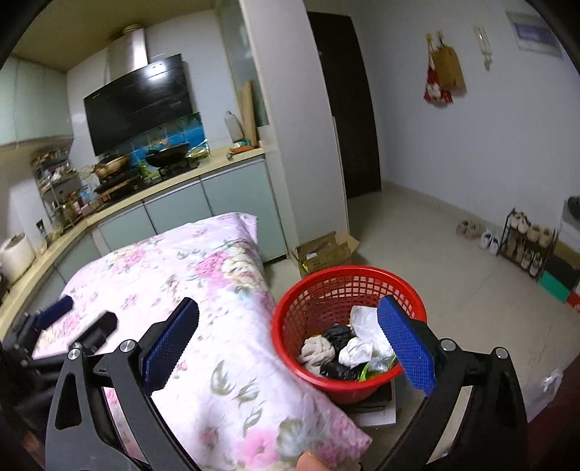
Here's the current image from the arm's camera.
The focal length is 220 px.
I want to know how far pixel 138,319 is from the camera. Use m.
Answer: 0.308 m.
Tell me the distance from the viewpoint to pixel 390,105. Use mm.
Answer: 1680 mm.
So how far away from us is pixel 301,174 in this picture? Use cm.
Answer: 103.8 cm.
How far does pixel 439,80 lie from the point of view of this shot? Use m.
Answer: 1.016 m.
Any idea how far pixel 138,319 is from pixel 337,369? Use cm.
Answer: 33.5 cm.
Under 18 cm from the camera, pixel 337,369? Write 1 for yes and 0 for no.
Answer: 0
